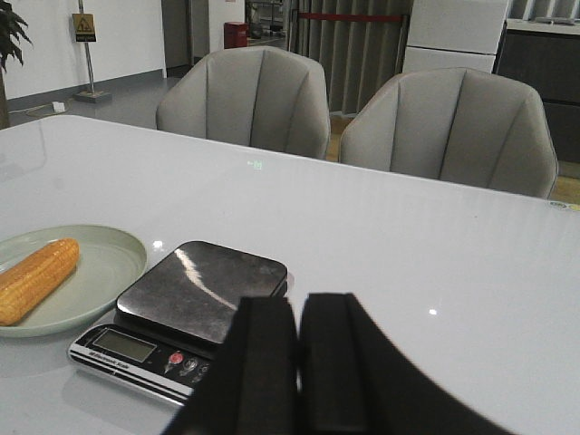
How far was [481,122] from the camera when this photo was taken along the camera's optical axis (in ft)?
3.568

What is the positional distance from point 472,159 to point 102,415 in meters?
0.998

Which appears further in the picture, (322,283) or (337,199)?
(337,199)

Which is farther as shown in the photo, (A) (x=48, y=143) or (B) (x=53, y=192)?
(A) (x=48, y=143)

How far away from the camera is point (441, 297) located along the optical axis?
532mm

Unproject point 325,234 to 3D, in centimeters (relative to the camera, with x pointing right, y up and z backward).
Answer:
(5.6, -4.0, -65.3)

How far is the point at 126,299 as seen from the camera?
1.429 feet

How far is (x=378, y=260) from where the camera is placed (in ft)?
1.960

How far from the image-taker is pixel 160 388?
363mm

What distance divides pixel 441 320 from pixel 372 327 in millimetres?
438

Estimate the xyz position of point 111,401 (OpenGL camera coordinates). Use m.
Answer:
(-0.146, -0.162, -0.375)

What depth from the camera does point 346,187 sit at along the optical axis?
2.684 ft

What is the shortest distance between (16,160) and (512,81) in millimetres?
1099

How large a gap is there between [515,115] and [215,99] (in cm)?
78.1

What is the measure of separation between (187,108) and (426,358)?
1013 mm

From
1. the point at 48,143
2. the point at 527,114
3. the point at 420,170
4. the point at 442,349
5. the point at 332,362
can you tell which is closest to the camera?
the point at 332,362

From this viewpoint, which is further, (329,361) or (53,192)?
(53,192)

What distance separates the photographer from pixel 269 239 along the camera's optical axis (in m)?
0.630

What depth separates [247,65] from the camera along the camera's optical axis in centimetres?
128.0

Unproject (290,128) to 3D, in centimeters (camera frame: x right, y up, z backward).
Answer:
(0.8, 21.6, -122.2)

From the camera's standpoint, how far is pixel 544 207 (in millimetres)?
782

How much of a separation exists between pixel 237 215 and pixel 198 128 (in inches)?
26.18

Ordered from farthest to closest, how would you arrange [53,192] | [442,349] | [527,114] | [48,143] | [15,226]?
1. [527,114]
2. [48,143]
3. [53,192]
4. [15,226]
5. [442,349]
